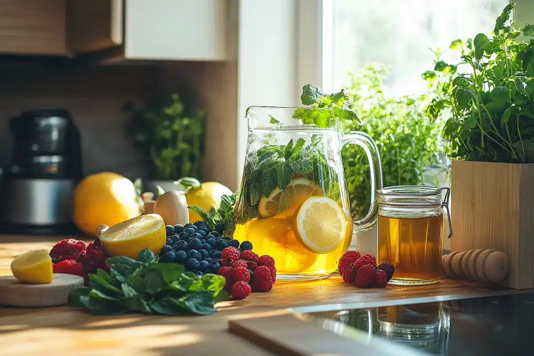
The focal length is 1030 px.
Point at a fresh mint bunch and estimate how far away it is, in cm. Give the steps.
Location: (148, 288)
Edge pixels: (74, 289), (227, 294)
Span in pixels = √((227 − 74)² + (294 − 289)²) = 153 px
Real span ≈ 15.1 cm
Depth = focal length × real span / span in pixels = 1030 × 15.1 / 153 = 101.7 cm
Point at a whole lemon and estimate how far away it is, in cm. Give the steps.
Location: (104, 201)
Edge pixels: (73, 214), (134, 188)
Span in pixels = √((134 − 73)² + (214 − 188)²) = 66 px
Real span ≈ 9.8 cm
Depth = focal length × real span / span in pixels = 1030 × 9.8 / 66 = 152.9 cm
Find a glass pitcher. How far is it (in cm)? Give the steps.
Location: (299, 189)
Edge pixels: (294, 107), (304, 277)
Span in pixels = √((304 − 294)² + (277 − 107)²) = 170 px
Real span ≈ 18.9 cm
Depth = focal length × real span / span in pixels = 1030 × 18.9 / 170 = 114.5 cm
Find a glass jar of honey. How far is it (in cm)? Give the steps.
Location: (413, 232)
Edge pixels: (411, 185), (413, 285)
Span in pixels = √((413 − 411)² + (285 − 185)²) = 100 px
Real span ≈ 10.8 cm
Depth = focal length × real span / span in pixels = 1030 × 10.8 / 100 = 111.2 cm
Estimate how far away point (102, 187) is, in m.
1.520
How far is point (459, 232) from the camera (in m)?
1.185
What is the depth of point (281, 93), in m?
1.621
